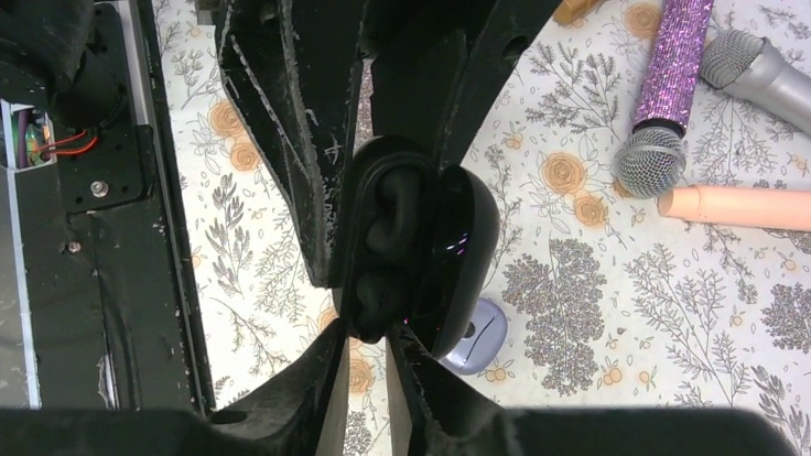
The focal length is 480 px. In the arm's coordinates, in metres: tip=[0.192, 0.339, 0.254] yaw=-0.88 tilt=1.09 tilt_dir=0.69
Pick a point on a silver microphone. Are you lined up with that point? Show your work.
Silver microphone: pixel (745, 68)
Spot straight below the gripper: (366, 328)
Error right in the picture ≈ 0.322 m
Error up in the picture ≈ 0.239 m
Picture right, in the arm's axes = (cos(yaw), sin(yaw)) = (cos(-0.88), sin(-0.88)) = (0.637, -0.771)
Picture up, in the arm's axes = (-sin(yaw), cos(yaw)) = (0.771, 0.637)
Move = error right · picture right + error up · picture up = 0.322 · (0.637, -0.771) + 0.239 · (0.771, 0.637) = (0.389, -0.096) m
Goal = tip + move = (0.192, 0.339) + (0.389, -0.096) = (0.581, 0.243) m
Distance to move = √(0.389² + (-0.096)²) = 0.401 m
Lined up (within 0.02 m)? 0.401 ≥ 0.02, so no
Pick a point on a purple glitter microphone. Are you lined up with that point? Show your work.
Purple glitter microphone: pixel (648, 160)
Spot straight below the gripper: (366, 328)
Error right in the picture ≈ 0.225 m
Error up in the picture ≈ 0.153 m
Picture right, in the arm's axes = (cos(yaw), sin(yaw)) = (cos(-0.88), sin(-0.88)) = (0.637, -0.771)
Picture up, in the arm's axes = (-sin(yaw), cos(yaw)) = (0.771, 0.637)
Move = error right · picture right + error up · picture up = 0.225 · (0.637, -0.771) + 0.153 · (0.771, 0.637) = (0.261, -0.076) m
Goal = tip + move = (0.192, 0.339) + (0.261, -0.076) = (0.453, 0.263) m
Distance to move = √(0.261² + (-0.076)²) = 0.272 m
Lined up (within 0.02 m)? 0.272 ≥ 0.02, so no
